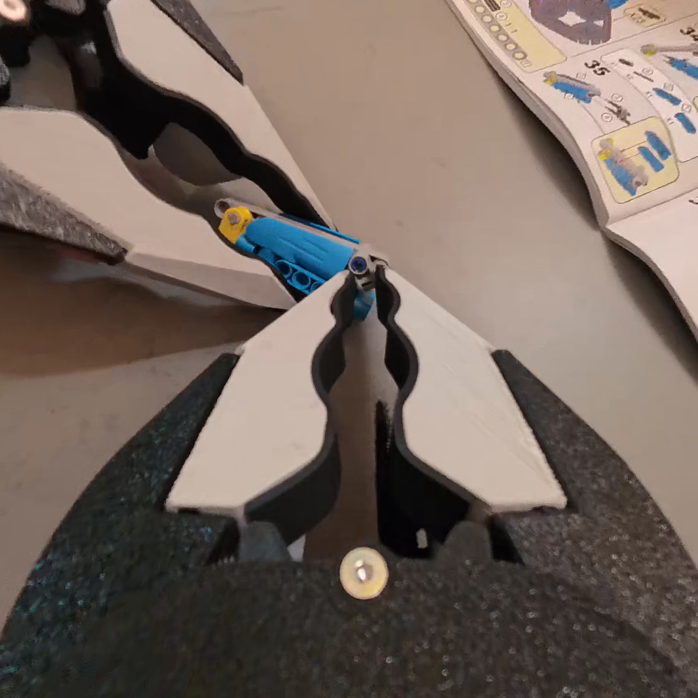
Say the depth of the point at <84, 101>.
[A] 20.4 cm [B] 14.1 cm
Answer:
B
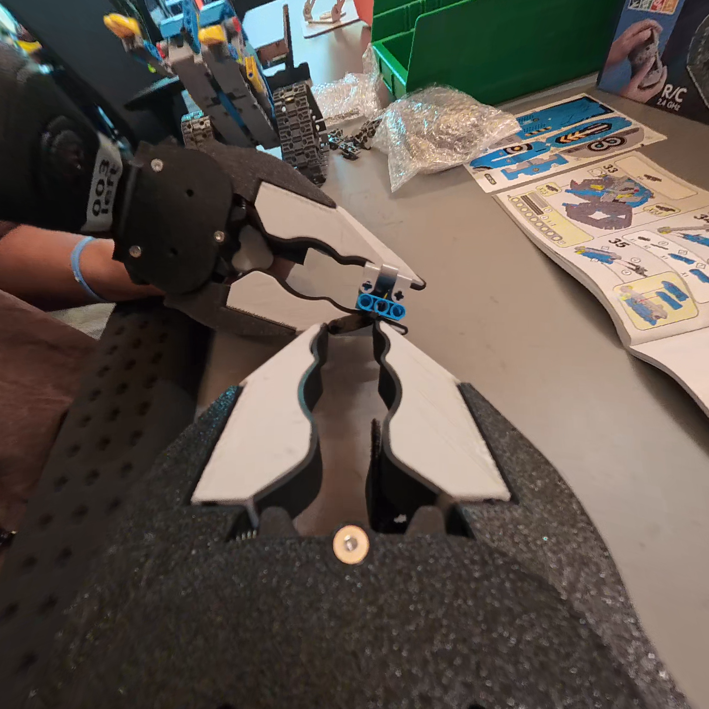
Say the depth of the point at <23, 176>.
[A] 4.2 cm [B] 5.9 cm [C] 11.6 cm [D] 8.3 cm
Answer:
D
